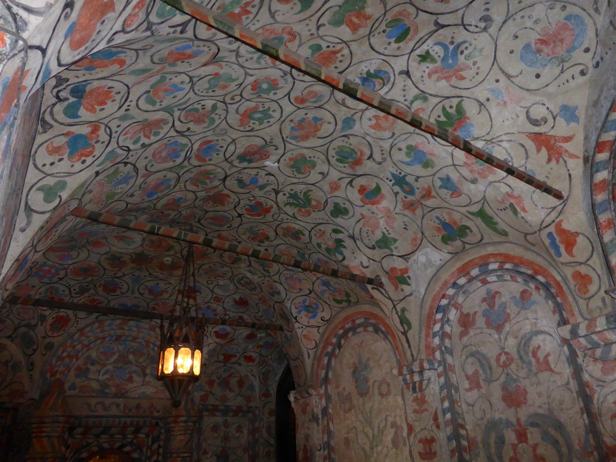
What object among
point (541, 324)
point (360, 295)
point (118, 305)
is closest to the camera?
point (541, 324)

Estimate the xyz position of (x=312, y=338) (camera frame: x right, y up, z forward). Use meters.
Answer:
(0.07, -1.75, 7.95)

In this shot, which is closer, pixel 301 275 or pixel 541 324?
pixel 541 324

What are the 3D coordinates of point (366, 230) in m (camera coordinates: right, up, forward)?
(0.72, 0.01, 6.07)

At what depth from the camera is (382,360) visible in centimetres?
665

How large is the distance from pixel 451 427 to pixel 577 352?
1.63 metres

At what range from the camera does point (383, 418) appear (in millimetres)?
6352

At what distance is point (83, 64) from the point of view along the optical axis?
11.2 ft

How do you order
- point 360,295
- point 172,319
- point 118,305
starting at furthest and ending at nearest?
point 118,305, point 360,295, point 172,319

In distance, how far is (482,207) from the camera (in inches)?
195

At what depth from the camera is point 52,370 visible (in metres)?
7.79

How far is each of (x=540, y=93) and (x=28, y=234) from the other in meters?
4.37

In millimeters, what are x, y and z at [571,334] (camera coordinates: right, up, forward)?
(2348, -924, 4371)

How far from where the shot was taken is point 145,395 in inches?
332

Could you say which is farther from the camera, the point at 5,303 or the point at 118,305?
the point at 118,305

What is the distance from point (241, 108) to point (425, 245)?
268cm

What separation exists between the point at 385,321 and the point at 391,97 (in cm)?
330

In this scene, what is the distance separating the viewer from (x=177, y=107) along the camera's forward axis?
435 cm

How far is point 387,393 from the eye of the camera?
6410mm

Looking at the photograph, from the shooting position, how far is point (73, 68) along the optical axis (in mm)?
3396

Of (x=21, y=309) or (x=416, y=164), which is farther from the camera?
(x=21, y=309)

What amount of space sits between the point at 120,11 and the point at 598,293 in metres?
4.25

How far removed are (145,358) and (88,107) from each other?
5.91 metres
